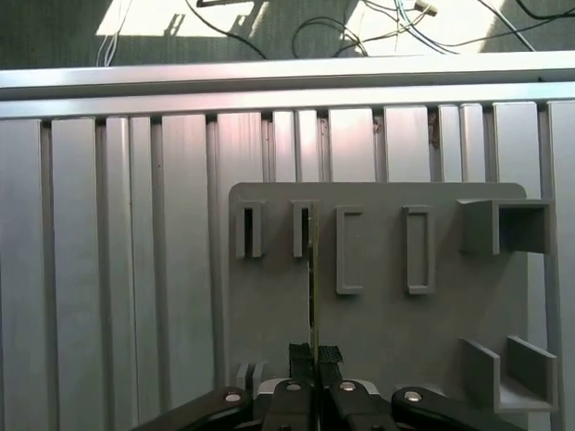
How far apart, point to point, are the slatted aluminium table at pixel x=106, y=270 and the grey holder tray at pixel x=383, y=335 in inches? Round it. Don't use digits. Answer: Eight inches.
depth from camera for the point at x=53, y=254
[inches] Round it. Don't use digits. Answer: Ten inches.
Kindly provide the distance between the point at x=53, y=254 and the point at x=263, y=240. [inches] Round it. Don't use digits. Answer: Six inches.
I want to know how far the grey holder tray at pixel x=383, y=335 is from the camera. [inches] Round it. Don't use digits. Answer: Ten inches.
Distance of the slatted aluminium table at pixel x=106, y=270 from the lens in inches? Round it. Don't use digits. Answer: Ten inches.
Camera distance of the point at x=252, y=289 in inches? Round it. Don't use digits. Answer: Ten inches.
